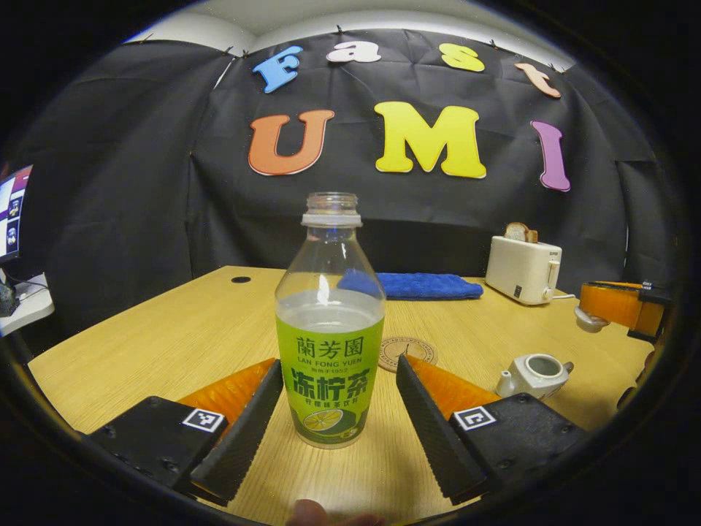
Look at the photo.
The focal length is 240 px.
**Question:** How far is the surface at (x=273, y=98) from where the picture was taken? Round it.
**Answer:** 0.64 meters

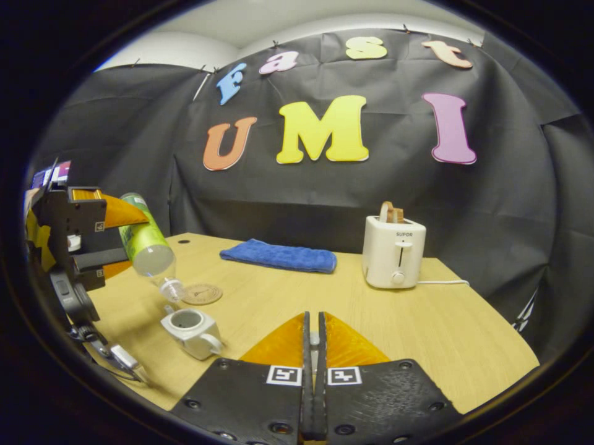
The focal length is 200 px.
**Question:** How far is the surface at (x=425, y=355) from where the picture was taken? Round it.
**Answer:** 0.17 meters

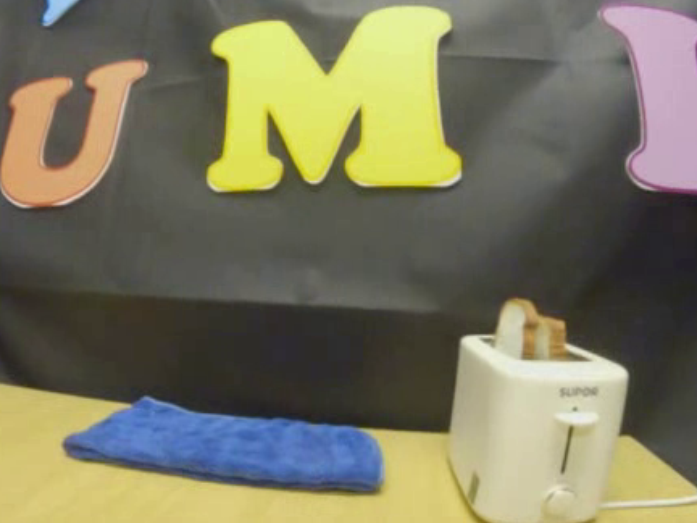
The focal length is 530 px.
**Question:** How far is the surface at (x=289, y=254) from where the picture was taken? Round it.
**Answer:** 0.68 meters

